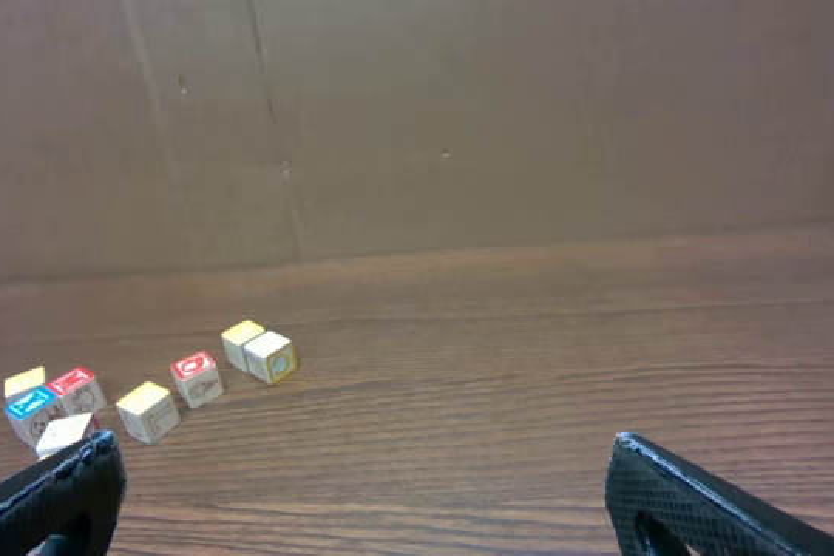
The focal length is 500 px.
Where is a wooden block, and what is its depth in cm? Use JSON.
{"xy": [147, 411], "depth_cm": 36.7}
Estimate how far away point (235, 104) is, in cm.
57.0
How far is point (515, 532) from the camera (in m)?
0.273
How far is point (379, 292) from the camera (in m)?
0.541
